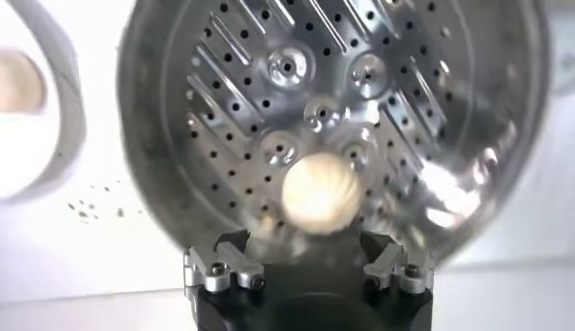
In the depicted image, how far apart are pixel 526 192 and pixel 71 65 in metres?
0.77

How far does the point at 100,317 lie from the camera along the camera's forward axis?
480mm

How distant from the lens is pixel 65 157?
405 millimetres

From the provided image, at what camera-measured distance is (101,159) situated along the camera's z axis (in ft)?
1.37

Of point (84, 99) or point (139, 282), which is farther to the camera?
point (139, 282)

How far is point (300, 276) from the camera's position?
0.510 ft

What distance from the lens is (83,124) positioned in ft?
1.30

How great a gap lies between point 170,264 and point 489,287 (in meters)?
0.52

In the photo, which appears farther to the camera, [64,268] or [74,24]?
[64,268]

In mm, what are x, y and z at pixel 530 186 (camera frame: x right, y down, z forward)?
(449, 37, 546)

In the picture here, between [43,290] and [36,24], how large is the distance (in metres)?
0.40

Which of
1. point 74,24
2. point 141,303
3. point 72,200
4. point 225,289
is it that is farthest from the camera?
point 141,303

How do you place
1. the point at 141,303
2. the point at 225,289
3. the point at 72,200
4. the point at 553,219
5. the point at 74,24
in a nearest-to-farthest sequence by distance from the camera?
the point at 225,289 → the point at 74,24 → the point at 72,200 → the point at 141,303 → the point at 553,219

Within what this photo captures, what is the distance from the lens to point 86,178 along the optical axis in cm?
42.2

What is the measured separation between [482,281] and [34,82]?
2.327 feet

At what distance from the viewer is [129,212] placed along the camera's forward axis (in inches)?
17.67

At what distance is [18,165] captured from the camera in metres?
0.40

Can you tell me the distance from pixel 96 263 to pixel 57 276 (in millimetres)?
65

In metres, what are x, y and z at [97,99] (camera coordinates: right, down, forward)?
(-0.259, -0.090, 0.390)

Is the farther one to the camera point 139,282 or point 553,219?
point 553,219

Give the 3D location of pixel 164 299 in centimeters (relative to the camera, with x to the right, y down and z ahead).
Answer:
(-21.5, 22.5, 49.8)

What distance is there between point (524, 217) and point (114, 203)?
0.74 meters

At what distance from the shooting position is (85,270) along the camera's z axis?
46.9 centimetres
